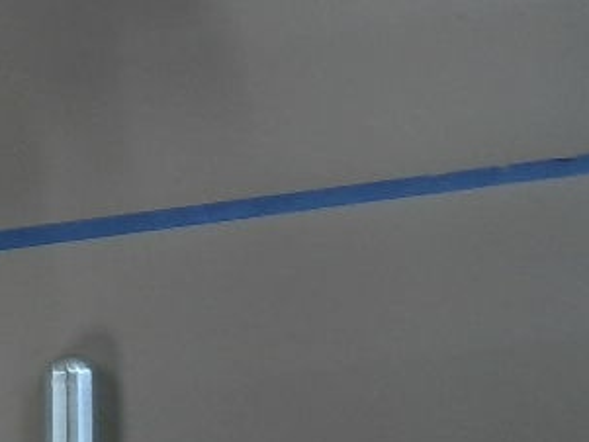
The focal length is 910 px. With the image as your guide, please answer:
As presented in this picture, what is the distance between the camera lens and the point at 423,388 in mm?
435

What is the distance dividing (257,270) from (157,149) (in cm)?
7.6

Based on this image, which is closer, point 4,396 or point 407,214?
point 4,396

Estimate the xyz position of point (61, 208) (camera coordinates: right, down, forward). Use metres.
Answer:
(-0.112, -0.006, 0.432)

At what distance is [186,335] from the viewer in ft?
1.405

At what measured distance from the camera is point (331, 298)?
17.23 inches

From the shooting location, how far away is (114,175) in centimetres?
43.7

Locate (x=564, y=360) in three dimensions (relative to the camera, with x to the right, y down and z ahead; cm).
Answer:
(12.8, 6.7, 44.4)

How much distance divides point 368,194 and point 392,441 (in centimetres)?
11.8

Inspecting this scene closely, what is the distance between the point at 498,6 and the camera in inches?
18.43

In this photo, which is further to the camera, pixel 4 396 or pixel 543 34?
pixel 543 34

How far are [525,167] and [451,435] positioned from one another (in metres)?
0.135

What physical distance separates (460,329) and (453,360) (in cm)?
1.5

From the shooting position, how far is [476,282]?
1.462ft

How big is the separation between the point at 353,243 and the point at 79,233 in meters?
0.132

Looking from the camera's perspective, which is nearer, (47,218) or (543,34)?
(47,218)

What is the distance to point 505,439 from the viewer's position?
1.428ft

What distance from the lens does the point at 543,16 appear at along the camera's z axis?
470mm

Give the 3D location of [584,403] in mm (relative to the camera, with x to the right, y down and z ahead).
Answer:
(137, 87, 441)

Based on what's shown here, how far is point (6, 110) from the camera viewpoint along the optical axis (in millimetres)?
437

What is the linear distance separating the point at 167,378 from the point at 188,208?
8.2cm
